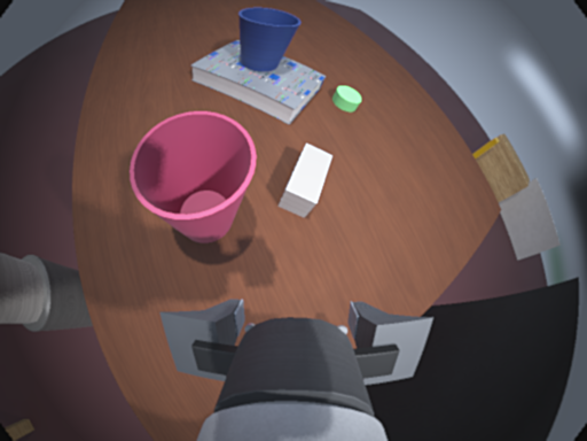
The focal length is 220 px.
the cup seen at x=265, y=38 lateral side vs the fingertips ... Left.
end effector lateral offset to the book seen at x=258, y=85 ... 55 mm to the left.
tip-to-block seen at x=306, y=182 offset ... 9 mm to the right, 83 mm up and 104 mm forward.
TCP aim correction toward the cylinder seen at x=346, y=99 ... 81 mm to the right and 230 mm up.
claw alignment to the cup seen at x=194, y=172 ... 99 mm to the left and 94 mm up.
